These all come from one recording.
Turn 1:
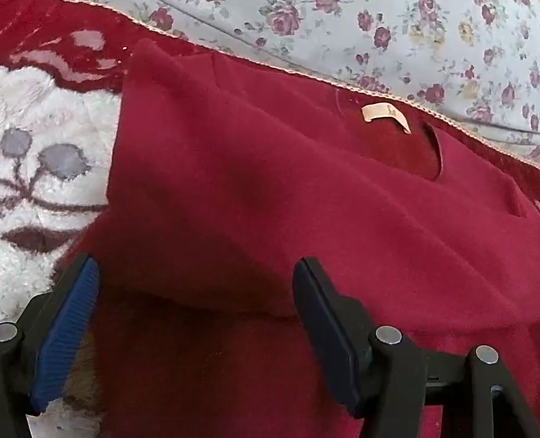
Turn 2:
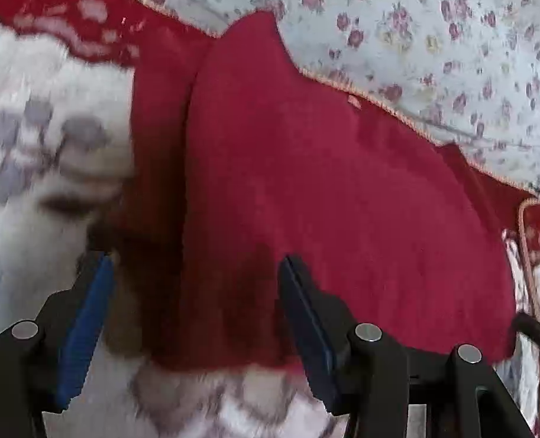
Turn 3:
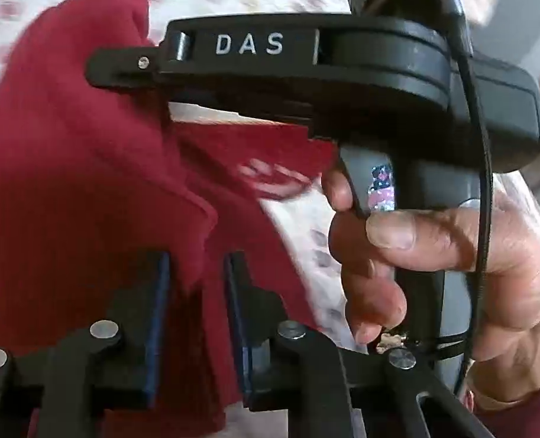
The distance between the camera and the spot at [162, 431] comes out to 4.4 inches.
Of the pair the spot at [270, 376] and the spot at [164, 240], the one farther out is the spot at [164, 240].
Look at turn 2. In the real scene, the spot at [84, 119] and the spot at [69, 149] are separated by 1.0 inches, point to point.
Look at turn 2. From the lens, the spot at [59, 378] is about 2.5 inches away.
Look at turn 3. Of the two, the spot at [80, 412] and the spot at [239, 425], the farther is the spot at [239, 425].
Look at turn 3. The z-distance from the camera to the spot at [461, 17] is 2.9 inches.
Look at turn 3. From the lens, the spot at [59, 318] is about 4.4 inches away.
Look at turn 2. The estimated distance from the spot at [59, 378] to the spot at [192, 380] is 4.2 inches.
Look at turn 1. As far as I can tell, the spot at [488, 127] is 15.3 inches from the camera.
